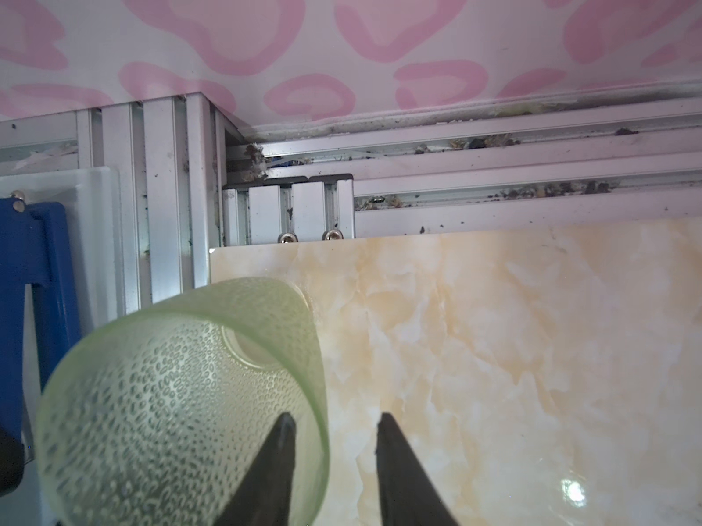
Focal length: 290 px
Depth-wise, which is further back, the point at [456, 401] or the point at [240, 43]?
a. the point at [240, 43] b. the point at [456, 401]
b.
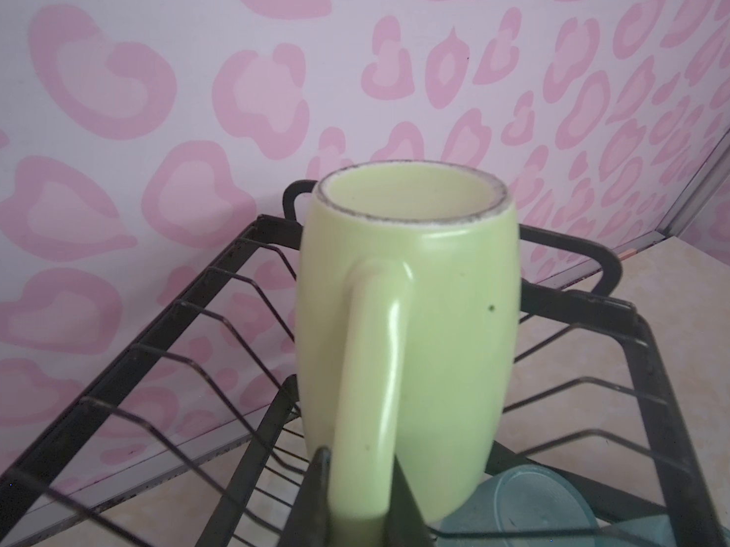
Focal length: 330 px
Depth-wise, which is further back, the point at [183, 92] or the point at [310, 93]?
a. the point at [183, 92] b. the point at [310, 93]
b.
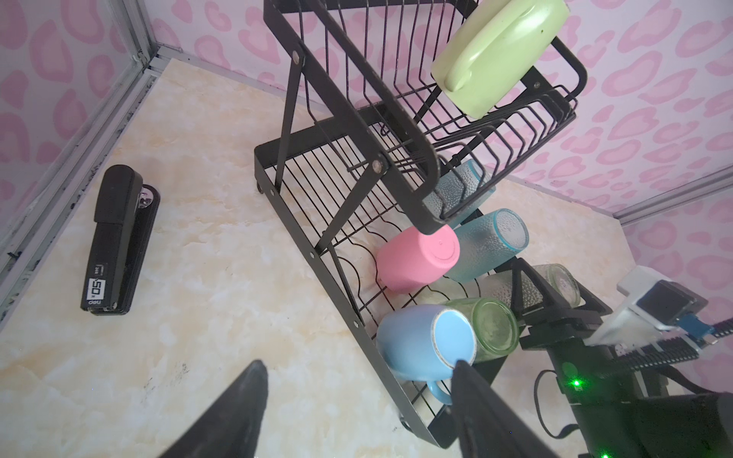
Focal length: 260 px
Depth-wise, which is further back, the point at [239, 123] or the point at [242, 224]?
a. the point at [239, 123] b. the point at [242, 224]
a.
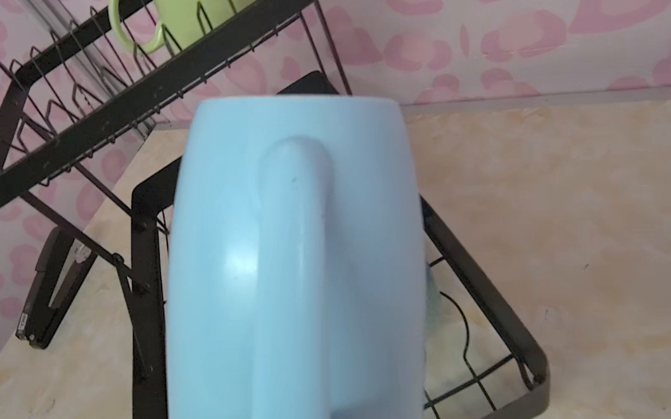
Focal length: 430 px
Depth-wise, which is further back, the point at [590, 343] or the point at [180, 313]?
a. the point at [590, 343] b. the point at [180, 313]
a.
